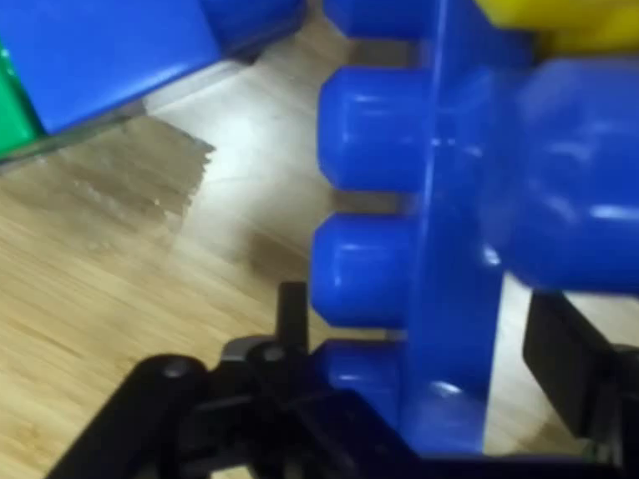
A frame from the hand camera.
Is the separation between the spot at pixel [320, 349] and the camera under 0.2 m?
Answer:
yep
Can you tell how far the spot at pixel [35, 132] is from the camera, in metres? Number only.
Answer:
0.123
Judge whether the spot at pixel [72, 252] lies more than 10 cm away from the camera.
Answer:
yep
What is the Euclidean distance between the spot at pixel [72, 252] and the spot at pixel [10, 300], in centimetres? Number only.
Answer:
2.7
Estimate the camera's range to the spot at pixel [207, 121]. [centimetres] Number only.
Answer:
18.0
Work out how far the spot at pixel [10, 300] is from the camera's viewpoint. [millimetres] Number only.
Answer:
196
